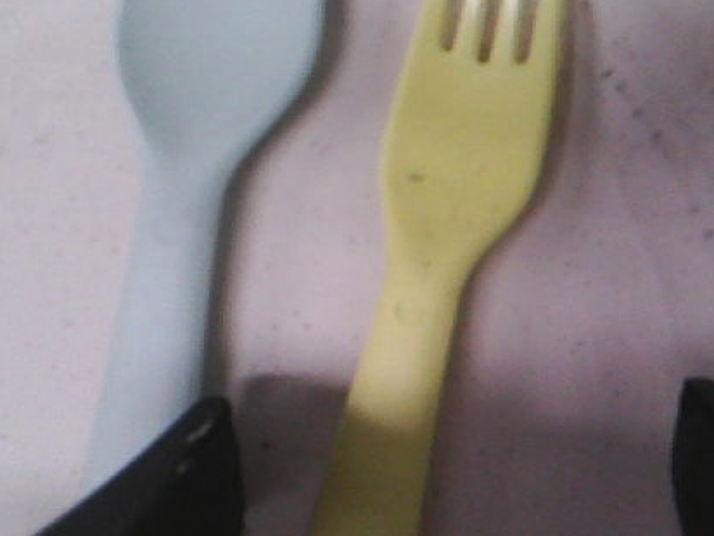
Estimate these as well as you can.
**If a scanner moves across this frame left to right, which of the fork located at (x=465, y=137) or the spoon located at (x=220, y=18) gets scanned earlier?**
the spoon

**Which of the fork located at (x=465, y=137) or the spoon located at (x=220, y=18) does not have the other one to its left, from the camera's view?**
the spoon

**If this photo were placed immediately to the left of another photo, would the plate located at (x=713, y=232) be closer to the join than to this photo's outer edge?**
yes

